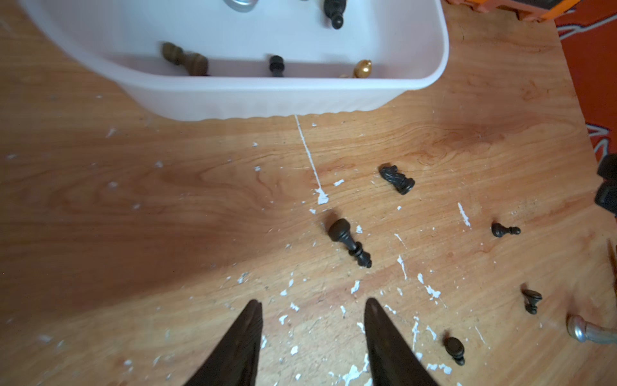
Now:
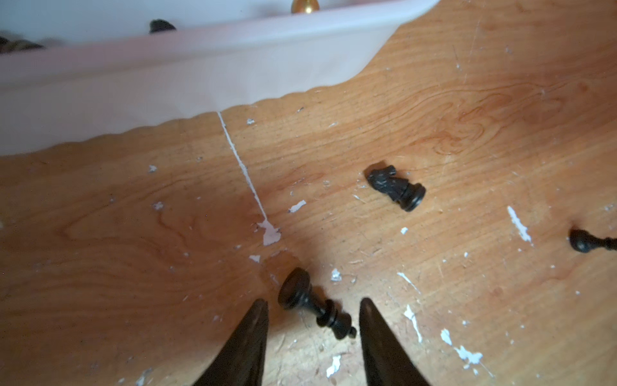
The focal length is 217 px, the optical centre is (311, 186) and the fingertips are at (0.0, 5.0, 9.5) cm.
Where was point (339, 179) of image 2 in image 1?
[363, 170]
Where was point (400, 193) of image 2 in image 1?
[399, 182]
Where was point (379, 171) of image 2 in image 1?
[388, 168]
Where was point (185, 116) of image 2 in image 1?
[284, 115]
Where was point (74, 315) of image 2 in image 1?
[202, 230]
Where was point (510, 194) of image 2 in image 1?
[460, 195]
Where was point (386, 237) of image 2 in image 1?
[388, 210]
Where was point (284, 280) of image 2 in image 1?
[329, 227]
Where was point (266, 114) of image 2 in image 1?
[323, 122]
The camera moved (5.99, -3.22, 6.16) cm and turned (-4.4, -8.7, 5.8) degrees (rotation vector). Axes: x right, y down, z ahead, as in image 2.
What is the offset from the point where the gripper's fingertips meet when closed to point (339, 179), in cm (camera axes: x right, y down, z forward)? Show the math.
Same point in image 1: (363, 170)
Lens distortion: small
With the camera's turn undone = (363, 170) rotated by (4.4, 8.7, -5.8) degrees = (397, 145)
Shift in x = 397 − 339 = 58 px
Pixels from centre = 397 − 311 = 86 px
Depth = (focal length × move right − pixels from centre × move ahead) / shift = (217 × 5.99 − 86 × 6.16) / 58 = (1299.83 − 529.76) / 58 = 770.07 / 58 = 13.3 cm
Right of the camera = (x − centre x) × depth / focal length = (339 − 311) × 13.3 / 217 = 1.7 cm
Down from the camera = (y − centre y) × depth / focal length = (179 − 186) × 13.3 / 217 = -0.4 cm
From the fingertips = (right, down, depth) − fingertips = (1.7, -0.4, 13.3) − (0.0, 5.0, 9.5) = (1.7, -5.4, 3.8) cm
Between the fingers? no
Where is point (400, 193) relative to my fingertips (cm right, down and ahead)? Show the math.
Same point in image 1: (399, 182)
Lens distortion: small
With the camera's turn undone = (399, 182) rotated by (4.4, 8.7, -5.8) degrees = (439, 153)
Shift in y = 153 − 193 = -40 px
Pixels from centre = 153 − 186 = -33 px
Depth = (focal length × move down − pixels from centre × move ahead) / shift = (217 × (-3.22) − (-33) × 6.16) / (-40) = (-698.74 − (-203.28)) / (-40) = -495.46 / (-40) = 12.4 cm
Right of the camera = (x − centre x) × depth / focal length = (400 − 311) × 12.4 / 217 = 5.1 cm
Down from the camera = (y − centre y) × depth / focal length = (193 − 186) × 12.4 / 217 = 0.4 cm
From the fingertips = (right, down, depth) − fingertips = (5.1, 0.4, 12.4) − (0.0, 5.0, 9.5) = (5.1, -4.6, 2.9) cm
Between the fingers? no
